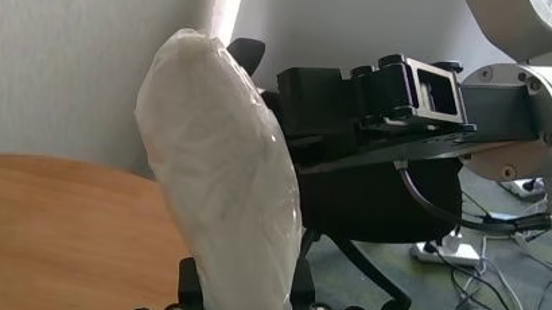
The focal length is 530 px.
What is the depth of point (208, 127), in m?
0.16
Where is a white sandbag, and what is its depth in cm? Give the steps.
Pixel: (216, 147)
Opposite edges: (176, 219), (295, 178)
Span in pixels = sqrt((295 - 176)**2 + (219 - 178)**2) = 126 px
True span ~ 3.9 cm
Depth = focal length * true span / span in pixels = 530 * 3.9 / 126 = 16.4 cm
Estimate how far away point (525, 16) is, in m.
0.27
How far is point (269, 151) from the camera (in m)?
0.16
